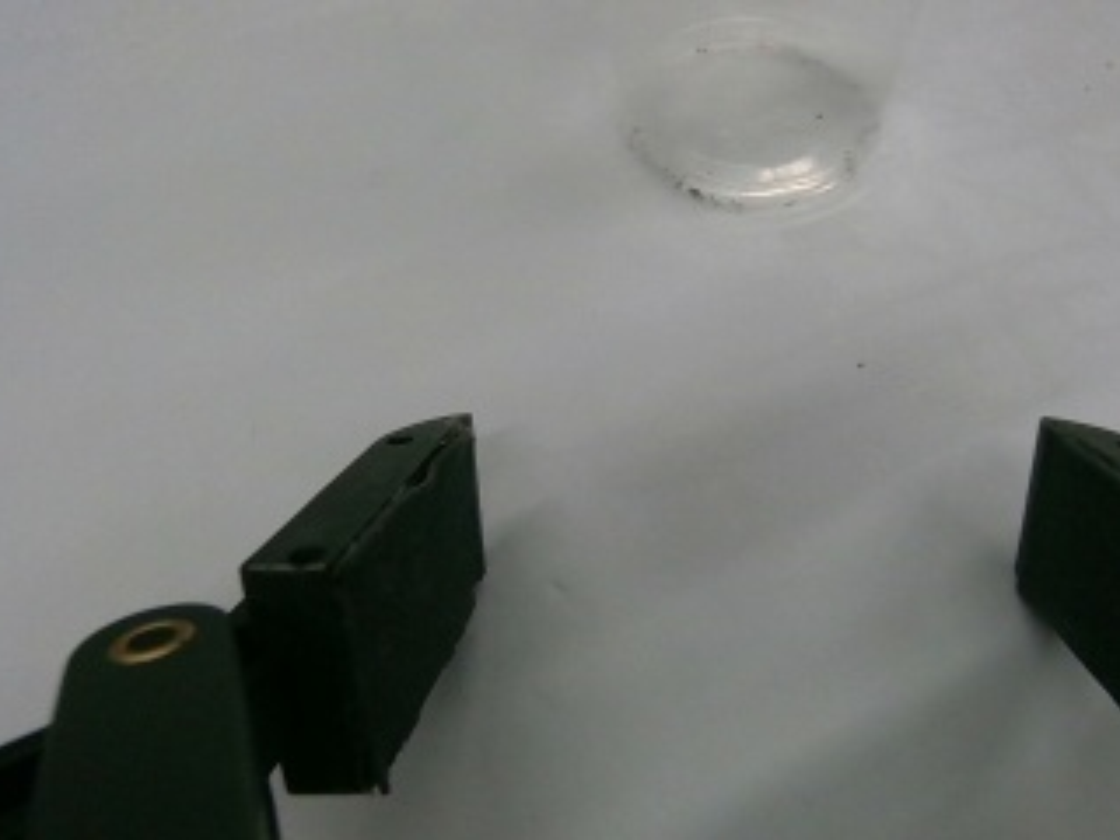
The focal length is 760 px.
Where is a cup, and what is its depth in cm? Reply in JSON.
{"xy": [754, 78], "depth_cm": 15.3}
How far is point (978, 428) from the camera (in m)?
0.114
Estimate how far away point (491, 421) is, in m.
0.115
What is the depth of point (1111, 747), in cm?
9.2
